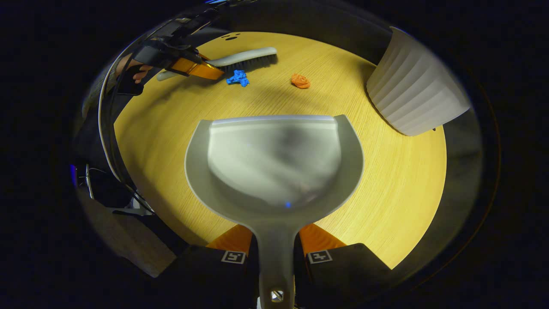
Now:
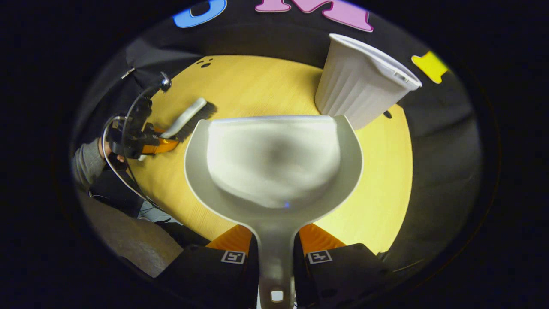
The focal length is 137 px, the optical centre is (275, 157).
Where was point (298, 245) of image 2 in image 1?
on the gripper
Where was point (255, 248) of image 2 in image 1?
on the gripper
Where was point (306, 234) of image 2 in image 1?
on the gripper
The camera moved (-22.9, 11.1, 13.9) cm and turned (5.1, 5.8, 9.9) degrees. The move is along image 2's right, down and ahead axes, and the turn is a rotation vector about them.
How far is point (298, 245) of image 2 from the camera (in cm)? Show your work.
Match in image 1: it moves with the camera, so can't triangulate
Depth by eye ~ 8.6 cm
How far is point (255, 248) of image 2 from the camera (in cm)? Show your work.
Match in image 1: it moves with the camera, so can't triangulate
Depth by eye ~ 8.3 cm
